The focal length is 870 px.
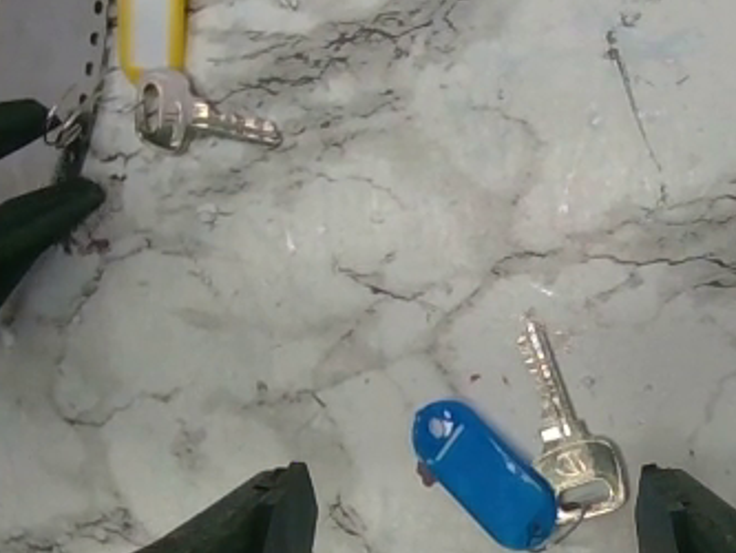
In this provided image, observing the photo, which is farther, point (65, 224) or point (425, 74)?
point (65, 224)

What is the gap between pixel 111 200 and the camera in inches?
11.89

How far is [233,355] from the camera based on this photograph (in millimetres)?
277

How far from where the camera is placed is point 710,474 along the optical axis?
20.1 centimetres

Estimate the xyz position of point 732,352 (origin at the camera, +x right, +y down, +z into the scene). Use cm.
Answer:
(8.8, 1.8, 19.8)

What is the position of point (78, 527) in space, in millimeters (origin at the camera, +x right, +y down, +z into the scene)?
(-101, 89, 314)

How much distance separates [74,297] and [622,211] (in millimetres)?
191

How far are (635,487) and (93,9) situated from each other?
8.90 inches

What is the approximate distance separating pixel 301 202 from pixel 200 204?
0.038m

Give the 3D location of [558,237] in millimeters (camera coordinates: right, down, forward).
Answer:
(49, -10, 222)

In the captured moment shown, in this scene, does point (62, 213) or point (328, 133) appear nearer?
point (328, 133)

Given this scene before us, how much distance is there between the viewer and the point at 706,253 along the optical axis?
0.202m

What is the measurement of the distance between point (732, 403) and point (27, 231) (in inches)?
8.31

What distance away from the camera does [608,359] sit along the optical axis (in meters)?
0.214

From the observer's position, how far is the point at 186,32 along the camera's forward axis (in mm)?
284

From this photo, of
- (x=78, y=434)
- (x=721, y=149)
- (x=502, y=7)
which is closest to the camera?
(x=721, y=149)

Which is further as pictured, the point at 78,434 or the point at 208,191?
the point at 78,434

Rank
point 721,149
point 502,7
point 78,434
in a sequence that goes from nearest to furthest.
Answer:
point 721,149 → point 502,7 → point 78,434

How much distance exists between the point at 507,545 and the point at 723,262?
0.305ft

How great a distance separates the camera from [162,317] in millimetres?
292

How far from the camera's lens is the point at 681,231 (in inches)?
8.08

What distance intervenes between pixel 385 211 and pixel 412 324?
1.27 inches

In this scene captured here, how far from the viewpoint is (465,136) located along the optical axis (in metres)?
0.236
